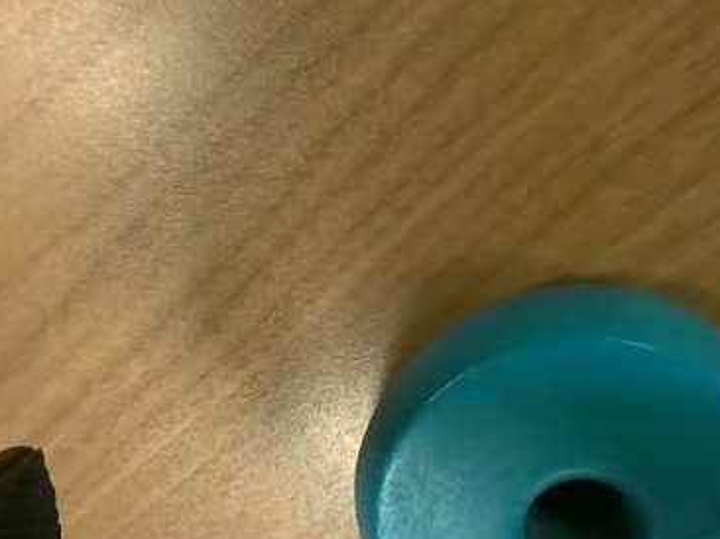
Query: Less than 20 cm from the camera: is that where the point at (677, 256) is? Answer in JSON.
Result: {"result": true}
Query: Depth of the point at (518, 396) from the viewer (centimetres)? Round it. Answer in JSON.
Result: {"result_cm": 10}
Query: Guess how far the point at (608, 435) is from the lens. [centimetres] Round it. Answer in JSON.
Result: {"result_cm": 10}
